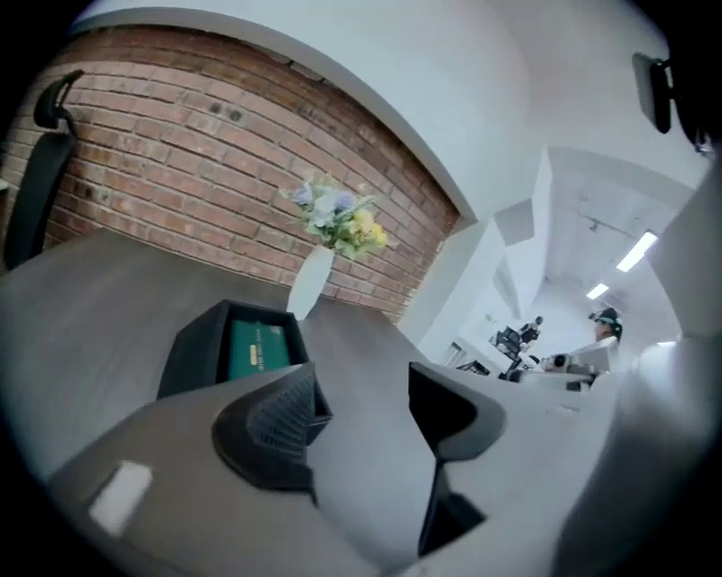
How far into the scene is the spot at pixel [267, 272], counting from the camera in millimetres? Answer in a sentence.
From the viewpoint of this photo, the spot at pixel [267, 272] is 534 mm away.
How far into the scene is the spot at pixel [211, 290], counting from the camera in millimetres? Answer in a sentence.
From the viewpoint of this photo, the spot at pixel [211, 290] is 344 mm away.
How far into the scene is the spot at pixel [508, 291], counting from the camera in millimetres? Answer in a sentence.
From the viewpoint of this photo, the spot at pixel [508, 291] is 1803 mm away.
How far into the scene is the spot at pixel [482, 212], counting from the camera in millimetres? Answer in a sentence.
From the viewpoint of this photo, the spot at pixel [482, 212] is 725 mm away.
How far into the scene is the spot at pixel [502, 175], counting from the camera in millimetres? Answer in a sentence.
From the viewpoint of this photo, the spot at pixel [502, 175] is 669 mm away.
How far into the scene is the spot at pixel [521, 298], counting from the camera in millimetres? Answer in a sentence.
From the viewpoint of this photo, the spot at pixel [521, 298] is 2074 mm away.
